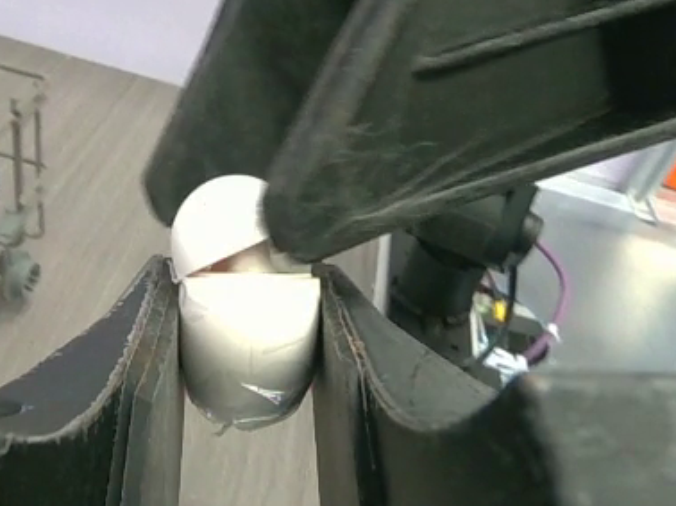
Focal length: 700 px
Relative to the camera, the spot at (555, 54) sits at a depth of 125 millimeters.
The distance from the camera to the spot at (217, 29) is 164 millimeters.
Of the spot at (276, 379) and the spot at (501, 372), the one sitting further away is the spot at (501, 372).
